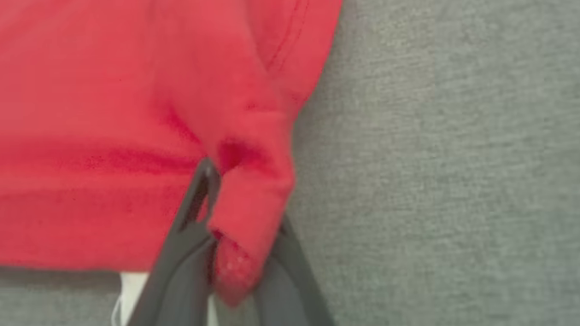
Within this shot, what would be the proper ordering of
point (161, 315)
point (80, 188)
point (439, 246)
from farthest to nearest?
point (80, 188) → point (439, 246) → point (161, 315)

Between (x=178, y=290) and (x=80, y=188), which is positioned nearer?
(x=178, y=290)

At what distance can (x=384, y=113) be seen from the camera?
0.455 ft

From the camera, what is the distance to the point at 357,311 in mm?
113

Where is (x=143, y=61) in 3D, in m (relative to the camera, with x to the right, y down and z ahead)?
(-0.061, -0.043, 0.168)

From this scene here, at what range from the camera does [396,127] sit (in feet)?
0.44

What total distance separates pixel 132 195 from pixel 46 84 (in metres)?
0.09

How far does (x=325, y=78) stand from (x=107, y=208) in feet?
0.29

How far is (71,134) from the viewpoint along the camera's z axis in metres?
0.15

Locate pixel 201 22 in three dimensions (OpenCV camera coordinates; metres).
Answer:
(-0.028, -0.046, 0.132)

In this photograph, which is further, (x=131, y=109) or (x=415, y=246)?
(x=131, y=109)

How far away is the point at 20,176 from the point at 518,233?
0.16m

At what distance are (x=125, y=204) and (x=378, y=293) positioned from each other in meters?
0.08

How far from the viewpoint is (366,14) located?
163mm

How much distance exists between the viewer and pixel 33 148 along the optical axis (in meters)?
0.15

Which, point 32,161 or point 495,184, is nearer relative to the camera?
point 495,184

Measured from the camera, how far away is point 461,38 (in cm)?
14.7

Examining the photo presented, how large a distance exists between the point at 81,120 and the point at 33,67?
63 millimetres

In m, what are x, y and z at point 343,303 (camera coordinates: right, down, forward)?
(0.013, 0.036, 0.114)

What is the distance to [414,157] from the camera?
129 millimetres

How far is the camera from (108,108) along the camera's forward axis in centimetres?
15.5

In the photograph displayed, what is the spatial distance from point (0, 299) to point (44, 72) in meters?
0.10

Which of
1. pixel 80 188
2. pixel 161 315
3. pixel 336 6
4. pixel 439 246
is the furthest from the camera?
pixel 336 6
